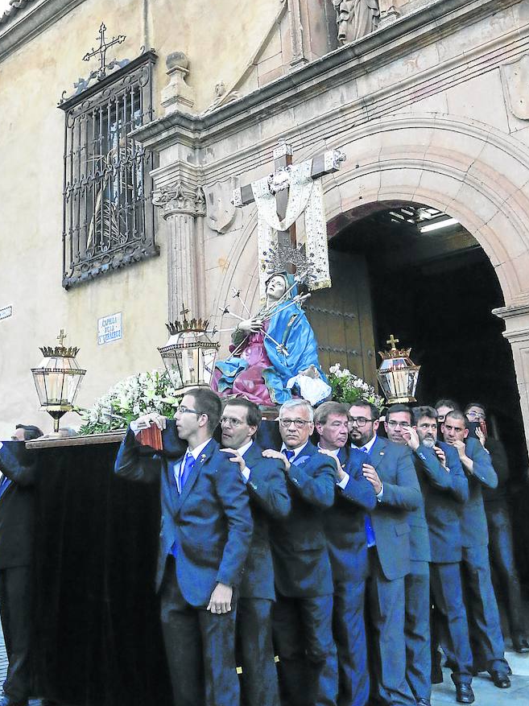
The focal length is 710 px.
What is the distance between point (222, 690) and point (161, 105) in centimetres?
966

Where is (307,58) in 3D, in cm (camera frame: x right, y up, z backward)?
(56, 380, -915)

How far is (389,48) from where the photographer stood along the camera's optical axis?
8131mm

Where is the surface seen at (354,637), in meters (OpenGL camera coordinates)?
(0.51, -1.60, -3.99)

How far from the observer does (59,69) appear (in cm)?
1350

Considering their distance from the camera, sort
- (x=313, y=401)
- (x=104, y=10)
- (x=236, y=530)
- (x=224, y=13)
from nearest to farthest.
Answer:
(x=236, y=530), (x=313, y=401), (x=224, y=13), (x=104, y=10)

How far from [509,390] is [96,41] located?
30.9 ft

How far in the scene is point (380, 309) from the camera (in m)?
11.8

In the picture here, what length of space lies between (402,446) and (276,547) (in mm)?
1065

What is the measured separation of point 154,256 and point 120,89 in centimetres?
336

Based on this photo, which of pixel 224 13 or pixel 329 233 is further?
pixel 224 13

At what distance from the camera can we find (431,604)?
16.2ft

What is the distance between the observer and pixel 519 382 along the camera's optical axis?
6874 mm

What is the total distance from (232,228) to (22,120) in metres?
6.91

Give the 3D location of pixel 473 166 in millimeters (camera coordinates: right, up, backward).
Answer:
(2194, 1966, -7480)

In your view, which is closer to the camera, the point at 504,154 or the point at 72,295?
the point at 504,154

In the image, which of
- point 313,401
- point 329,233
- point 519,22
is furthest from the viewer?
point 329,233

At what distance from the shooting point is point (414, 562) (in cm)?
438

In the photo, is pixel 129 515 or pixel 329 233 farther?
pixel 329 233

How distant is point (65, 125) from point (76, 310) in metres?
3.58

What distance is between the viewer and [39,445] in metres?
4.64

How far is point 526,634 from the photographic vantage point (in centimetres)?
613

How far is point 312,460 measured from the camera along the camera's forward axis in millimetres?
3752
